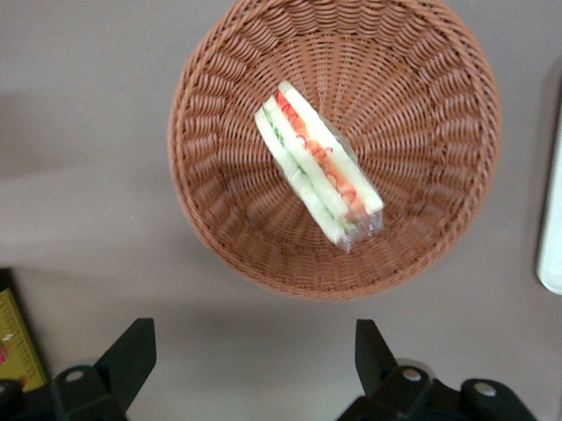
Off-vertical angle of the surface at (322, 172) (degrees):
51
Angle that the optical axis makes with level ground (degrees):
71
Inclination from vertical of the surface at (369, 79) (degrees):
86
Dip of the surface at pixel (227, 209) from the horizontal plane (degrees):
59
